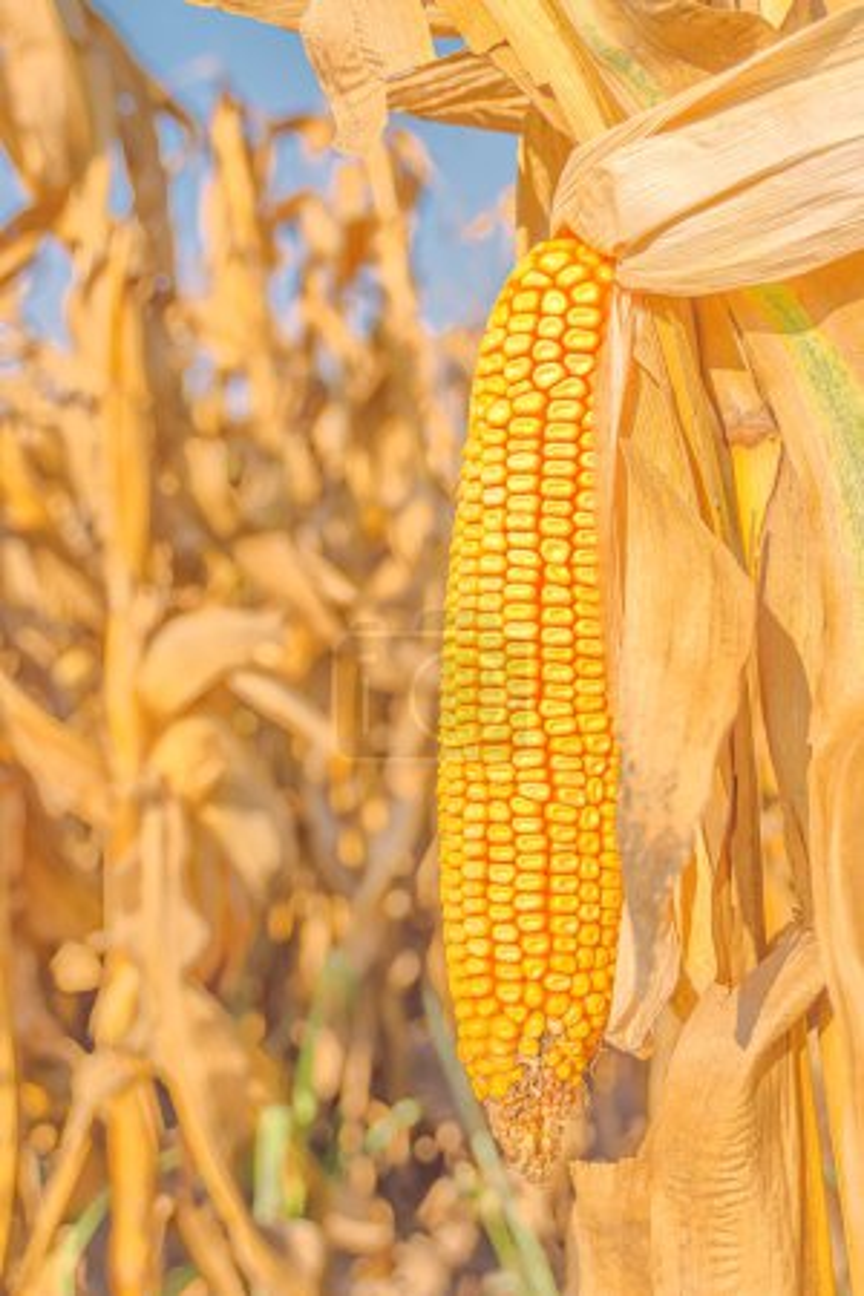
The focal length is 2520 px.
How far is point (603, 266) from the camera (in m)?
0.61
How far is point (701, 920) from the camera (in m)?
0.64
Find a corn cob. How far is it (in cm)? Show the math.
Location: (534, 707)
Edges: (525, 1164), (534, 249)
Size in the image = sqrt((534 - 525)^2 + (1164 - 249)^2) = 915 px
Actual size ≈ 21.9 cm
Depth = focal length * actual size / size in the image = 2520 * 21.9 / 915 = 60.3 cm
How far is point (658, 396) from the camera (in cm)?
61.8
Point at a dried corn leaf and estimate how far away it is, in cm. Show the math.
Location: (672, 709)
Edges: (637, 1044), (666, 479)
Size in the image = sqrt((666 - 637)^2 + (1044 - 479)^2) = 566 px
Actual size ≈ 13.4 cm
Depth = focal length * actual size / size in the image = 2520 * 13.4 / 566 = 59.7 cm
